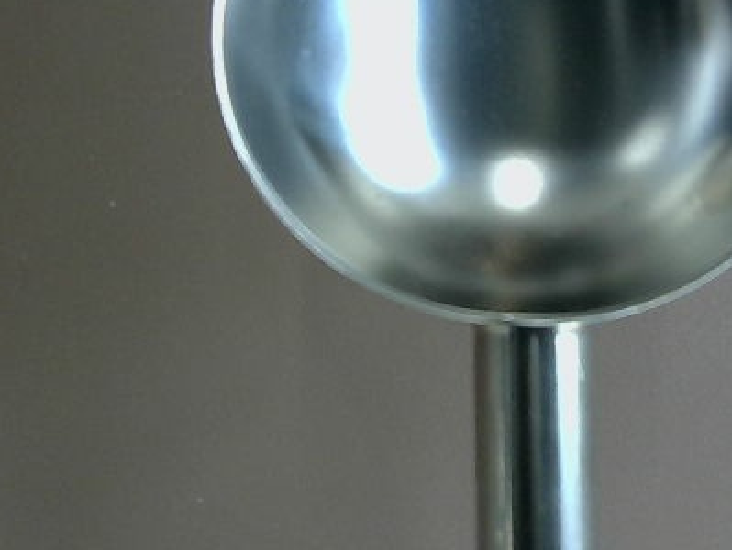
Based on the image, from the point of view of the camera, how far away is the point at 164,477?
0.247 m

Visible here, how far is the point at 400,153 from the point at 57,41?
149 mm

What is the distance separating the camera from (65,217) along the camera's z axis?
24.1 centimetres

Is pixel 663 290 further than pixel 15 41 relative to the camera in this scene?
No

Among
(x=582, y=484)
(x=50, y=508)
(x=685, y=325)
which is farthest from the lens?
(x=50, y=508)

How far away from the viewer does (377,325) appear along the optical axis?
236mm

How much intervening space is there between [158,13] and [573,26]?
0.144 meters

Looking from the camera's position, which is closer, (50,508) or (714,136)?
(714,136)

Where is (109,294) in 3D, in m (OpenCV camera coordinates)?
(-0.070, 0.005, 0.242)

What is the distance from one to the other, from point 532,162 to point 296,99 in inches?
1.42

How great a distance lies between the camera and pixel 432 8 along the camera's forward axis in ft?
0.404

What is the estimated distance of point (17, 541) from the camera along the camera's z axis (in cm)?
25.4

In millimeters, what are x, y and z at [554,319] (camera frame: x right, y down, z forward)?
(24, 6, 107)

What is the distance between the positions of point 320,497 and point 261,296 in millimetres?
59

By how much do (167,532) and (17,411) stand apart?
0.053 metres

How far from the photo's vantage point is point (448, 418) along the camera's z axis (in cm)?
23.7

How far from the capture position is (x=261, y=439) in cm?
24.3

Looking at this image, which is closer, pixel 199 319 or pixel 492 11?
pixel 492 11

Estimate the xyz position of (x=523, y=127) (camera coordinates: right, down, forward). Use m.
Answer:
(0.023, -0.022, 0.122)

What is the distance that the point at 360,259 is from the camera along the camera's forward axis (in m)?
0.121

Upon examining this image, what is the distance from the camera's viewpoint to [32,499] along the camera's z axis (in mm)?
252

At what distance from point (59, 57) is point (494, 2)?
0.153 metres

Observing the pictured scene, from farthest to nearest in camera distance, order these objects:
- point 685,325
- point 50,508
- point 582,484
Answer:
point 50,508 > point 685,325 > point 582,484
